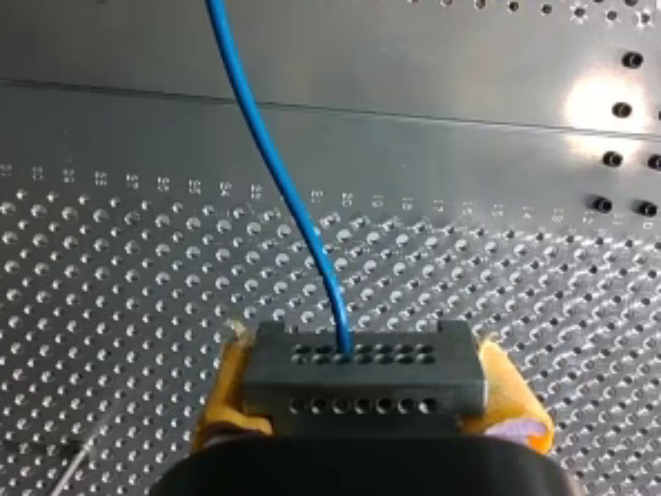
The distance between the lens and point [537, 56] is 413 mm.
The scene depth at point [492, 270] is 451 mm.
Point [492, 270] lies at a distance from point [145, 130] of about 245 mm.
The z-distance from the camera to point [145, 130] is 432 mm.
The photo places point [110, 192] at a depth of 443 mm.
